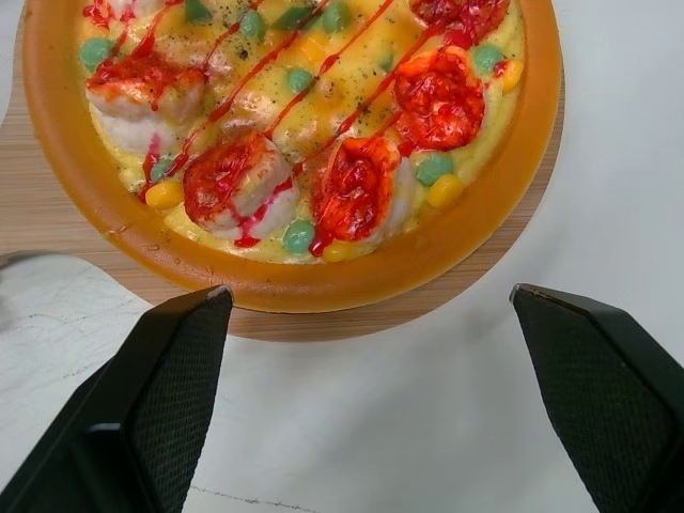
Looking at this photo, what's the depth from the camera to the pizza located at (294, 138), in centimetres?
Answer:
approx. 13.0 centimetres
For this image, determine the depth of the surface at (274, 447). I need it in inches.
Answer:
approx. 5.7 inches
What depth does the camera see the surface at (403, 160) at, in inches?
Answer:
approx. 5.0 inches
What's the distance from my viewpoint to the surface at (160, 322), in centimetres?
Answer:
approx. 7.3 centimetres
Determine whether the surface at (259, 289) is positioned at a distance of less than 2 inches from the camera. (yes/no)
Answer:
no
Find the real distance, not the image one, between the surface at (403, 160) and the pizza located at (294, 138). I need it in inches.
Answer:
approx. 1.4 inches
